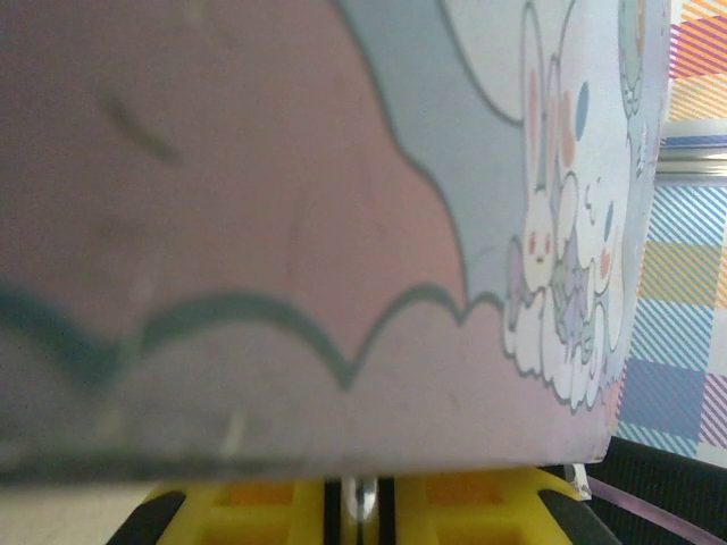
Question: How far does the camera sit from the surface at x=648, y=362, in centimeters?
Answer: Roughly 61.3 cm.

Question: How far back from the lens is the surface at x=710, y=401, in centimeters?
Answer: Roughly 56.7 cm.

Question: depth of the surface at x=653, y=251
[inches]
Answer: Roughly 25.8 in.

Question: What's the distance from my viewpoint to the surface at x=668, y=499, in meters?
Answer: Roughly 0.409 m.

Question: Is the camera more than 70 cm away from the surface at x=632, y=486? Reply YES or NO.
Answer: NO.

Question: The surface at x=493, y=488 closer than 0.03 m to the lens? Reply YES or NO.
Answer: NO.

